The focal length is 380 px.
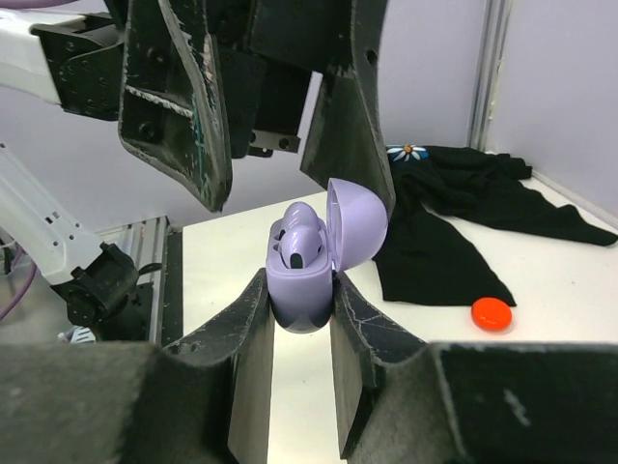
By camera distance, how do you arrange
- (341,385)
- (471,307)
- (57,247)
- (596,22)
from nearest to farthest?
(341,385)
(57,247)
(471,307)
(596,22)

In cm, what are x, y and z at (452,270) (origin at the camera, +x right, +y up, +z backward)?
(21.3, -5.5, -55.8)

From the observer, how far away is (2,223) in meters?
0.399

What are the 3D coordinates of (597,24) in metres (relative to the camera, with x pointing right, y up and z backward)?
(0.433, 0.313, -0.562)

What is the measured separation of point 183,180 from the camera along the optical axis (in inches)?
5.17

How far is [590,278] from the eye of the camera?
531 mm

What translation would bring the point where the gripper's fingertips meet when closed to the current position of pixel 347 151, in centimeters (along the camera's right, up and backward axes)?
(1.9, 5.3, -1.6)

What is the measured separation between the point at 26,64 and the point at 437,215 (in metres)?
0.613

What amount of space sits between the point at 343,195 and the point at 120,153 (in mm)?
705

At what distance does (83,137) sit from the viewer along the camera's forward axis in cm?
67.2

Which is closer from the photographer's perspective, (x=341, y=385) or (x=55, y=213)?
(x=341, y=385)

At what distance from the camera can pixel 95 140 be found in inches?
26.79

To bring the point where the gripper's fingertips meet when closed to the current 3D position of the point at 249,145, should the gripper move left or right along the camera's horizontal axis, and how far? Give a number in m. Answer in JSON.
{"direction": "left", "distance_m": 0.028}

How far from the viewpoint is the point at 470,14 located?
72.0 centimetres

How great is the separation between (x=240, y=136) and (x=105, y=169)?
64.4 centimetres

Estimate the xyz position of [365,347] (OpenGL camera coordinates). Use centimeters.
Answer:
(1.1, -2.3, -7.5)

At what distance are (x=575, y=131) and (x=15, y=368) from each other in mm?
800

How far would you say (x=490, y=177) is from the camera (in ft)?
2.391

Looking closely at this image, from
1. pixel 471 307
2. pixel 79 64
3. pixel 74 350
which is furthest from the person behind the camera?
pixel 471 307

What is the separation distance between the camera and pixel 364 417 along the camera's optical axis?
0.218ft

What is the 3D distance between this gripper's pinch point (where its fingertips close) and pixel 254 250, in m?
0.533

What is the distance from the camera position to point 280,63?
0.613ft

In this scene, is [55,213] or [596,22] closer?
[55,213]

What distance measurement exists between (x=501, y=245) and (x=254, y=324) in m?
0.612

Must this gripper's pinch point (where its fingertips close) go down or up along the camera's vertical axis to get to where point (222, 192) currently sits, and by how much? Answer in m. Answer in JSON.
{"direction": "up", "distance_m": 0.029}

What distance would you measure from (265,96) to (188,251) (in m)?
0.548

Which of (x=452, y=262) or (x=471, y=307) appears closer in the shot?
(x=471, y=307)
